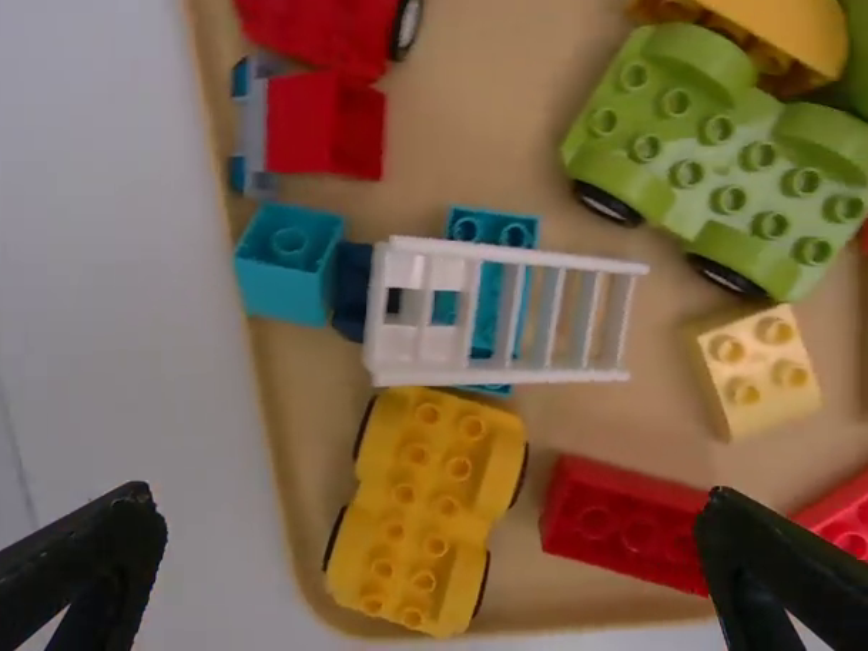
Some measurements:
> With sorted(objs, key=lambda o: o.x), would the yellow block seen at [751, 362] appear before or after a detection at the image's centre column?
after
> Would shifting the gripper to the left, as the camera sees it, shrink its sideways misalignment with the yellow block seen at [751, 362]?
no
